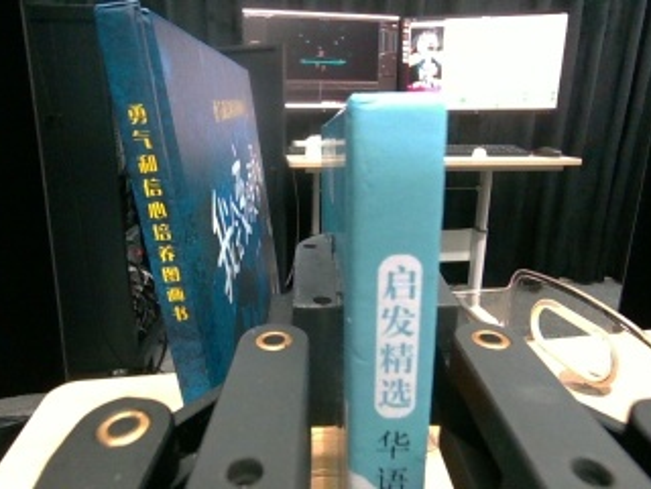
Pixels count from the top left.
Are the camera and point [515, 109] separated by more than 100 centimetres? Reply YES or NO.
YES
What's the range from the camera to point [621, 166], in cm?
Depth: 236.1 centimetres.
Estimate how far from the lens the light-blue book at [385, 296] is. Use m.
It's about 0.063 metres away.
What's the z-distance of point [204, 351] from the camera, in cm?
10.4 centimetres, roughly.
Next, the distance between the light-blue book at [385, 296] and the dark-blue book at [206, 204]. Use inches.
Estimated: 2.7 inches.
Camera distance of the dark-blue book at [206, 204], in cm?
Roughly 11.7 centimetres from the viewpoint.
